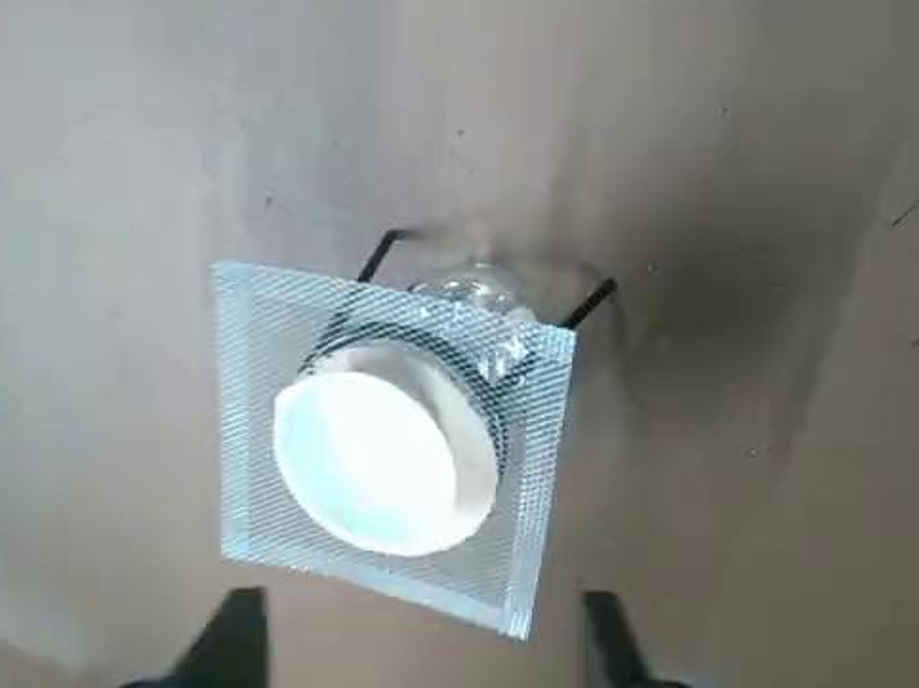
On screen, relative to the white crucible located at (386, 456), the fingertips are lower.
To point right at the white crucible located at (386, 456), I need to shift 19 mm left and 11 mm up.
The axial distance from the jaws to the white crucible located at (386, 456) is 90 mm.
